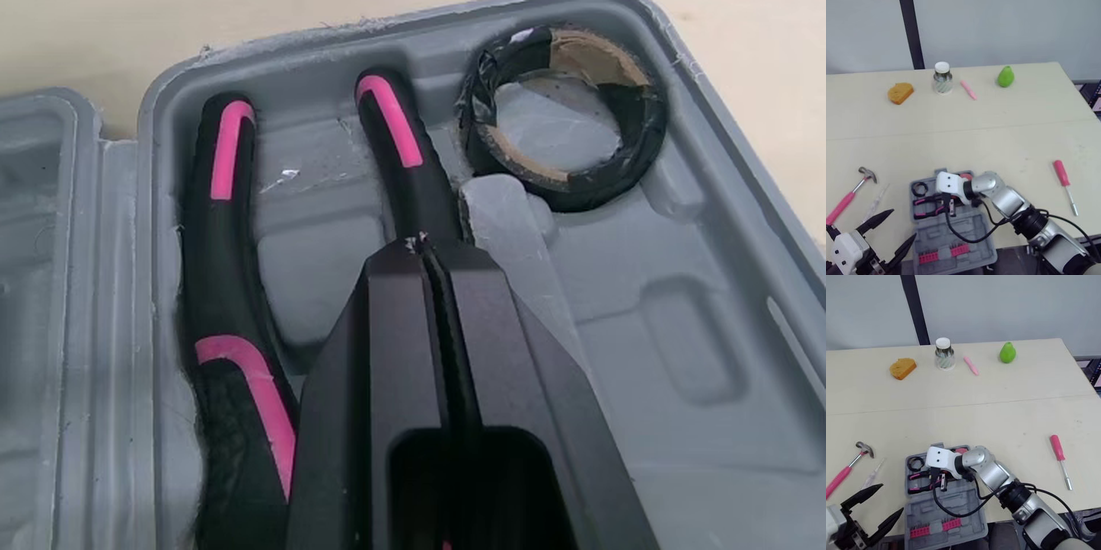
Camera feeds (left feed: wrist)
### Does the black tape roll near (559, 121) measure less than 4 inches from side to side? Return a boolean.
True

### Estimate the camera's range to the black tape roll near (559, 121). Answer in inches. No need to be exact.
5 inches.

